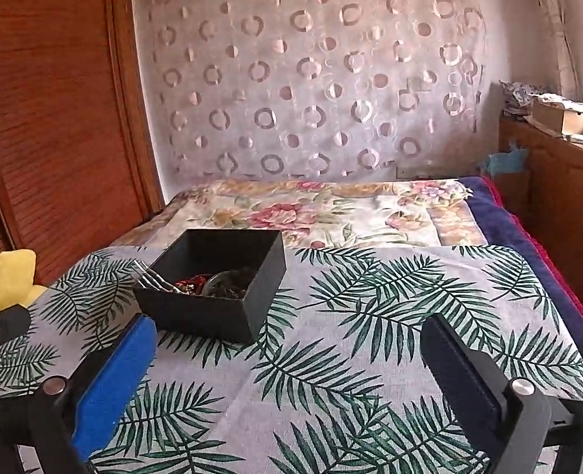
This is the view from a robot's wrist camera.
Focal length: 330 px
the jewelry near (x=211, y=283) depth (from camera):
35.6 cm
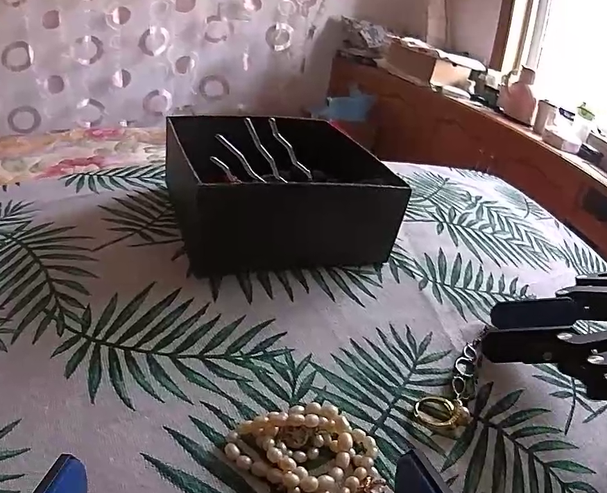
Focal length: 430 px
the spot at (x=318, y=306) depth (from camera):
22.7 cm
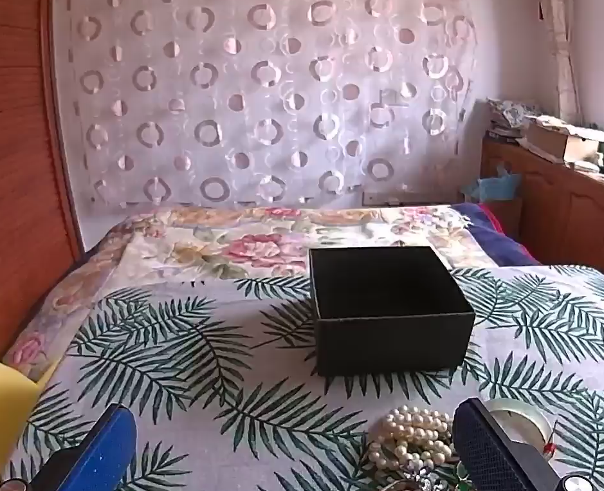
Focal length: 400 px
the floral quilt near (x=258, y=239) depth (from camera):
132.8 cm
